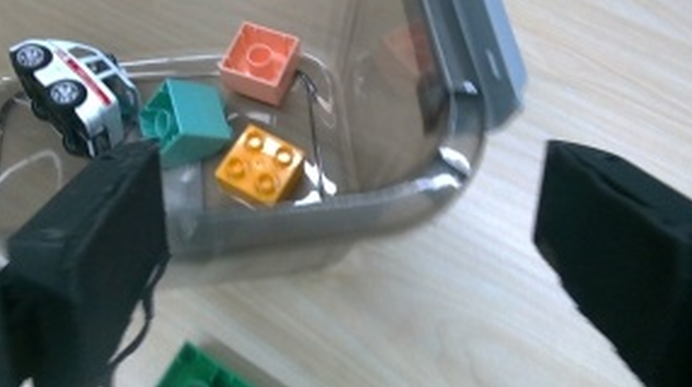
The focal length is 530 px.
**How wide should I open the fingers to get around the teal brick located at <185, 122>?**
43 mm

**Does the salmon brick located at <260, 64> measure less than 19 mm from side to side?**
No

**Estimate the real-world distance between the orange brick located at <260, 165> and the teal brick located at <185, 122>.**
41 mm

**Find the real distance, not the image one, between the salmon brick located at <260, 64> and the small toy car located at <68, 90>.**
91 mm

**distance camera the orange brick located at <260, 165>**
245 mm

